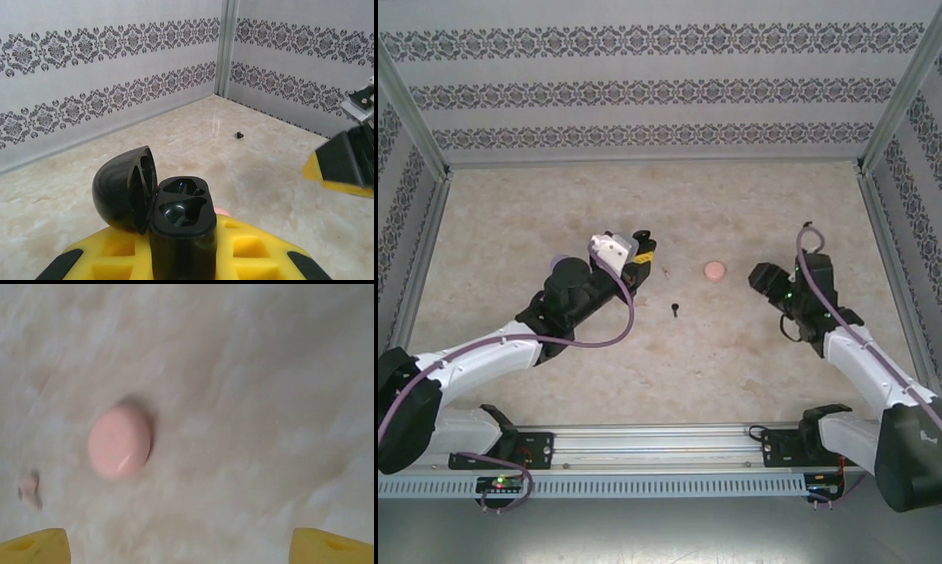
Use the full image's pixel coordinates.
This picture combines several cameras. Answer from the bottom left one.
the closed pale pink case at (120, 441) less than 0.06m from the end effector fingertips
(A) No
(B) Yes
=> A
